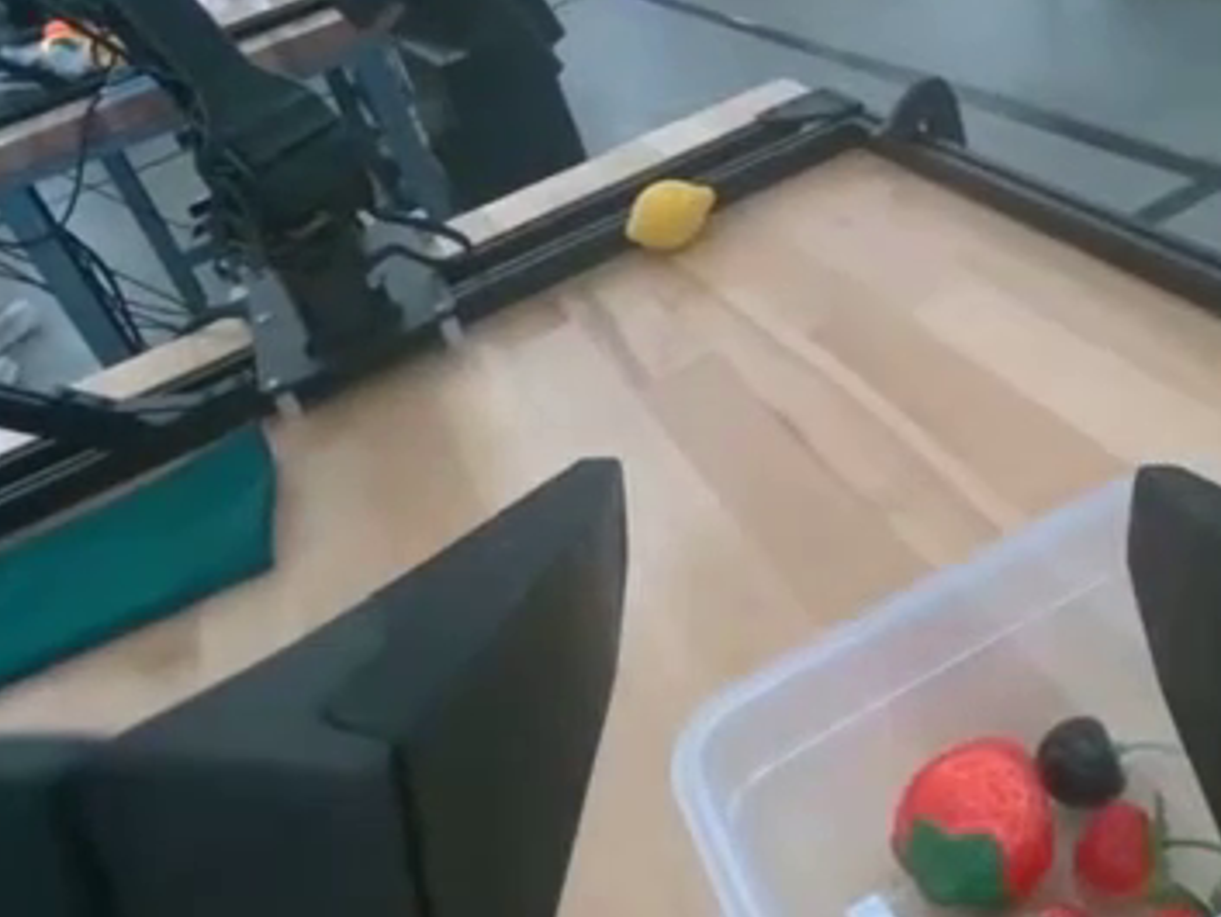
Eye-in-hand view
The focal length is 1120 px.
width of the red strawberry located at <970, 828> (centimeters)? A rough figure will do. Tell me briefly.
Answer:
Probably around 4 cm.
Quick one: depth of the dark berry located at <1077, 756> (centimeters)? A rough figure will do. Tell me briefly.
Answer:
34 cm or so.
Quick one: depth of the red strawberry located at <970, 828> (centimeters)? A rough figure will do. Tell me briefly.
Answer:
Depth: 30 cm.
